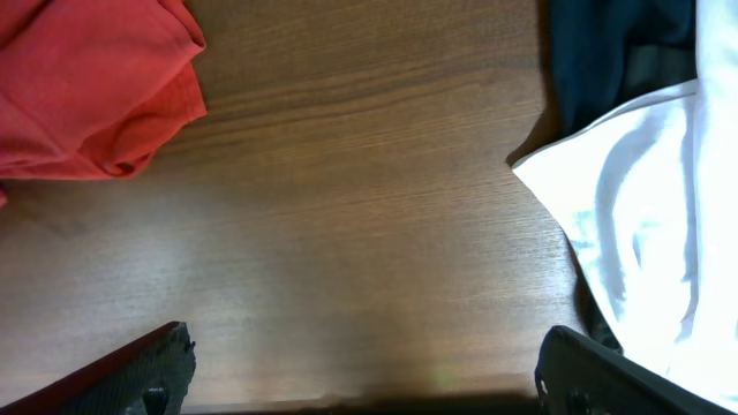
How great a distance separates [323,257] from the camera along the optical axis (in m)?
0.34

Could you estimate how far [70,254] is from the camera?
37.5 cm

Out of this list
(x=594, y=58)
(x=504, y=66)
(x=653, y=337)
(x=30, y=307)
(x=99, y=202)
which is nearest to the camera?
(x=594, y=58)

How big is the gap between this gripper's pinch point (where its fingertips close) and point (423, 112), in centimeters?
21.0

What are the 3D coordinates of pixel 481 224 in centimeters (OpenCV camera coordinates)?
(9.4, 1.5, 30.3)

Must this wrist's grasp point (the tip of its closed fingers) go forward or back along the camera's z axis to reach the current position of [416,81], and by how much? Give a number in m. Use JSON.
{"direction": "forward", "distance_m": 0.170}

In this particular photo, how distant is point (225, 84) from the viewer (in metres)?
0.28

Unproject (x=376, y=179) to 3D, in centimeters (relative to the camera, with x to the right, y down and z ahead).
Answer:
(0.9, -2.1, 29.8)

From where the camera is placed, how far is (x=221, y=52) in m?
0.27

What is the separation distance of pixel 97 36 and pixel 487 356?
0.43 meters

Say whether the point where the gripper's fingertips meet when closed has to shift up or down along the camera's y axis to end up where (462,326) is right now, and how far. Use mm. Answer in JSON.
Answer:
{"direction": "down", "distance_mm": 77}

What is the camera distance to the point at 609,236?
0.26m

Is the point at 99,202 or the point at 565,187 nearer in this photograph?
the point at 565,187

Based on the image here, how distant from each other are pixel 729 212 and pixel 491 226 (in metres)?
0.14

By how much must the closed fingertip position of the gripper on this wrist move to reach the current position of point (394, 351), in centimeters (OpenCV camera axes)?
(2.9, 10.9, 27.6)

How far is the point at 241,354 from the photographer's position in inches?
15.80

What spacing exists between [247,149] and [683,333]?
1.174ft

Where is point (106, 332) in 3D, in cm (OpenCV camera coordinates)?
(-29.1, 14.2, 41.6)

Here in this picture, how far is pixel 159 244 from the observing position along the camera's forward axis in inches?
13.98

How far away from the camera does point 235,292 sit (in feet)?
1.20

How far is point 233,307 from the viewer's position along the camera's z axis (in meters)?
0.37

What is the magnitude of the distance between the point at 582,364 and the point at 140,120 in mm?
337

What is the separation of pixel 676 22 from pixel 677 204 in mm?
106

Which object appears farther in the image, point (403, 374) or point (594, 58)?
point (403, 374)

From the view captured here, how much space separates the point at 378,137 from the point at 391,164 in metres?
0.02

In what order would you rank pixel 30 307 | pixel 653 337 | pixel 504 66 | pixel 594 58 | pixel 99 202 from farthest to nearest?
1. pixel 30 307
2. pixel 99 202
3. pixel 653 337
4. pixel 504 66
5. pixel 594 58

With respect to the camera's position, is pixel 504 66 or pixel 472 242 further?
pixel 472 242
